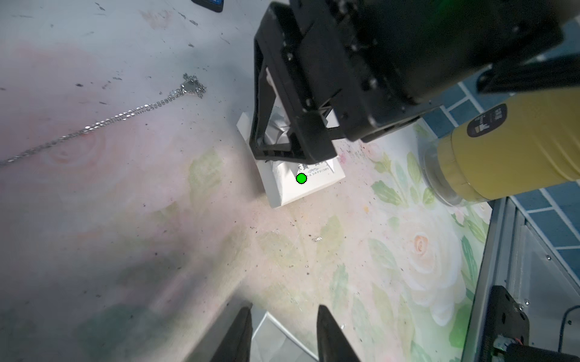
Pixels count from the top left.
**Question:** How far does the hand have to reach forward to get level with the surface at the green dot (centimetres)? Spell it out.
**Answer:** Nine centimetres.

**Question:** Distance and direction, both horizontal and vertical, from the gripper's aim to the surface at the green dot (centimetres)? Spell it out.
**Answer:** Right one centimetre and up two centimetres.

